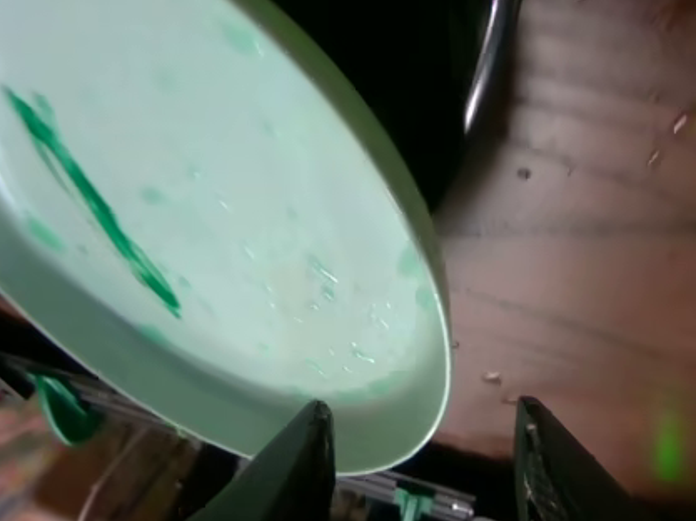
Is the top plate at <139, 147> inside 180 mm of the manipulator's finger tips? Return a boolean.
true

